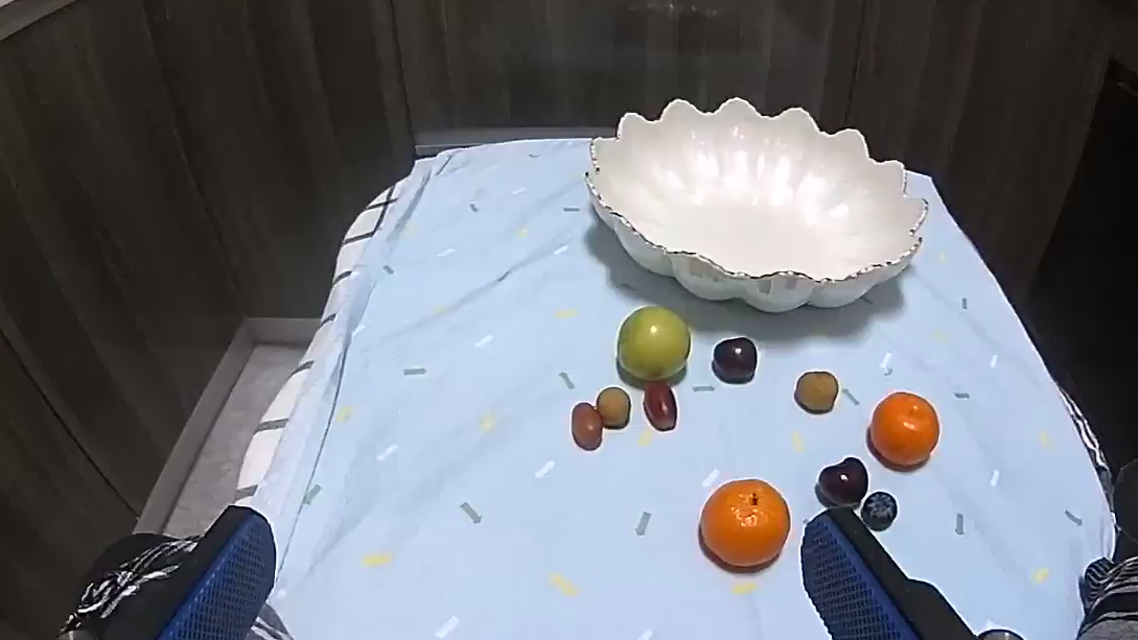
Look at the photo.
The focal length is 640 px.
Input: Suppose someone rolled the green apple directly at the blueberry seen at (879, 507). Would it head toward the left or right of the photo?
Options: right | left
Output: right
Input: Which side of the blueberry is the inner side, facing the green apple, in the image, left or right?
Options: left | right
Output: left
